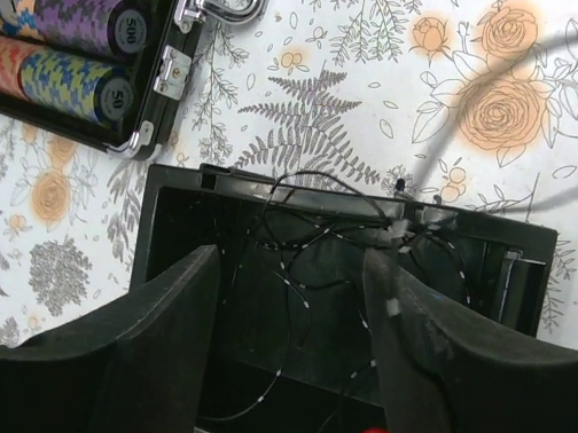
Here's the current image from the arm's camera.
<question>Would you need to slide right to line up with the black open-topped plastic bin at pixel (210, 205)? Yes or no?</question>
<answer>no</answer>
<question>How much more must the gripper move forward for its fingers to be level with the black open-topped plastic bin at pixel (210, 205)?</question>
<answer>3 in</answer>
